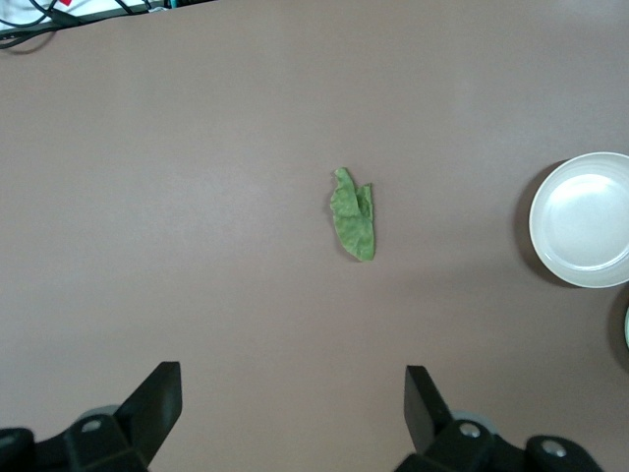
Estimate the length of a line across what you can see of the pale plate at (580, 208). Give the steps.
Actual span ≈ 18.8 cm
Edges: (578, 157), (578, 285)
Span in pixels = 285 - 157 = 128 px
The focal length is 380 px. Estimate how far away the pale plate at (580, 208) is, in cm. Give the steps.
Depth = focal length × actual span / span in pixels = 380 × 18.8 / 128 = 55.8 cm
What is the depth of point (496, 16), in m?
0.56
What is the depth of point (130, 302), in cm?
62.7
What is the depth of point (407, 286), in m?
0.60
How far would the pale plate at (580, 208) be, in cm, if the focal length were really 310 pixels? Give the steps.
Depth = focal length × actual span / span in pixels = 310 × 18.8 / 128 = 45.5 cm
